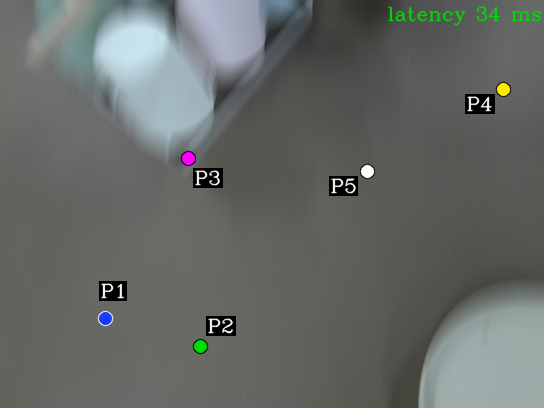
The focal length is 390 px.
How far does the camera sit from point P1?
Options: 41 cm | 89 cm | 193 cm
41 cm
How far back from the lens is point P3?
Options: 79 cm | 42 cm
42 cm
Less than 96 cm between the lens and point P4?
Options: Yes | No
Yes
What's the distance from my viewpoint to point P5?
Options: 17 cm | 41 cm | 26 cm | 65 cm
41 cm
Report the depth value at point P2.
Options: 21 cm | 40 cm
40 cm
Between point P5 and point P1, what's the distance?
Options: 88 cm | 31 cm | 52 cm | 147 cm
31 cm
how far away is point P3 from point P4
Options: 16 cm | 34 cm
34 cm
